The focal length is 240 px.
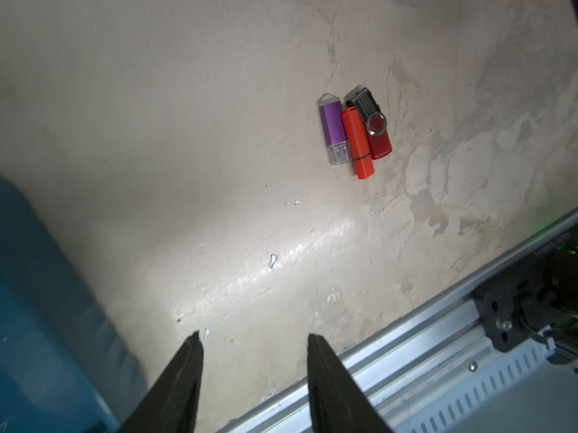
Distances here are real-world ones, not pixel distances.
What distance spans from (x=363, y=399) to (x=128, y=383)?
6.64 inches

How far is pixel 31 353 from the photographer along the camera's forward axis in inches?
6.27

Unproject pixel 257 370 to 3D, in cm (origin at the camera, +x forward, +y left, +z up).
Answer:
(21.7, 3.0, -12.8)

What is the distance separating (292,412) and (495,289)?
0.227m

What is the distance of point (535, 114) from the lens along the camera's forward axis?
0.884 ft

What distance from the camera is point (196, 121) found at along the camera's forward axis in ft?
0.580

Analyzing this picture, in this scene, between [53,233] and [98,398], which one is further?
[53,233]

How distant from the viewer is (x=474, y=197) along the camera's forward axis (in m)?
0.262

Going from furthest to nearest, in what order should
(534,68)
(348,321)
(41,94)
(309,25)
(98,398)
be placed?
1. (534,68)
2. (348,321)
3. (309,25)
4. (41,94)
5. (98,398)

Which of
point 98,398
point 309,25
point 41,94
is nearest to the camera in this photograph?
point 98,398

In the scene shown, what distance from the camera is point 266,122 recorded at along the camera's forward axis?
192 mm

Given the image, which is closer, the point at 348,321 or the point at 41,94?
the point at 41,94

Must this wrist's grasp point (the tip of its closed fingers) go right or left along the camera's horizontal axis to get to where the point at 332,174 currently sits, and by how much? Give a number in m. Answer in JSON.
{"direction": "right", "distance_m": 0.048}

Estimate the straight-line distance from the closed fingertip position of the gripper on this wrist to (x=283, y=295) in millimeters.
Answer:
121

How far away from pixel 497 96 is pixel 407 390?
28.2 cm

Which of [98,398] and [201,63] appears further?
[201,63]

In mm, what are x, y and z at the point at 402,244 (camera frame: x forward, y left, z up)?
(245, -105, -24)

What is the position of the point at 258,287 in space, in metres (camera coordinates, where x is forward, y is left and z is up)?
(0.207, 0.028, -0.056)

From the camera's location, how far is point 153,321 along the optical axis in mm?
184

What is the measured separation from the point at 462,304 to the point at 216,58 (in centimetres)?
31.7

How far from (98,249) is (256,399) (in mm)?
181

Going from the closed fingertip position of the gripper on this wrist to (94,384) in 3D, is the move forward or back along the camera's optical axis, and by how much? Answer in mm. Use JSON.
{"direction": "forward", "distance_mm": 30}

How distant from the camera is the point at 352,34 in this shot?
0.669 ft

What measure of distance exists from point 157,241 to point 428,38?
28.1 centimetres

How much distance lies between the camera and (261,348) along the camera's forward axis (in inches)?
8.47

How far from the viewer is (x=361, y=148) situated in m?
0.208

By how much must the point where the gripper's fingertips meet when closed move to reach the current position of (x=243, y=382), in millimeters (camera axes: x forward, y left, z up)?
(118, 29, -89)
